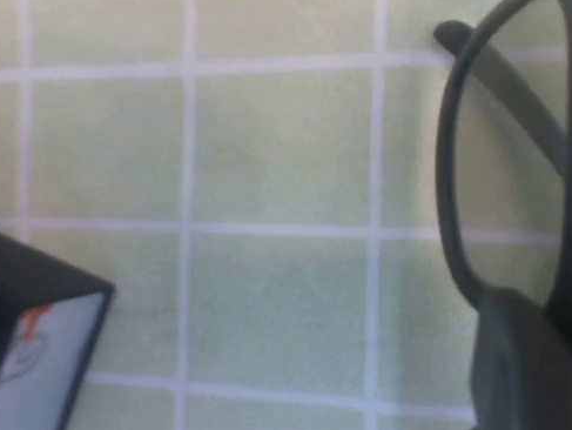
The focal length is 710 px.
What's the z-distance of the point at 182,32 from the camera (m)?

0.185 m, roughly.

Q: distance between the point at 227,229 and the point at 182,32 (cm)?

Roughly 5.3 cm.

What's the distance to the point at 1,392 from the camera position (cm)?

Somewhere near 15.5 cm.

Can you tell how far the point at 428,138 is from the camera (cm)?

Roughly 16.6 cm.

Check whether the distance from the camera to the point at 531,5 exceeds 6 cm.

yes

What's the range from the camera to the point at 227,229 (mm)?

It's about 180 mm away.

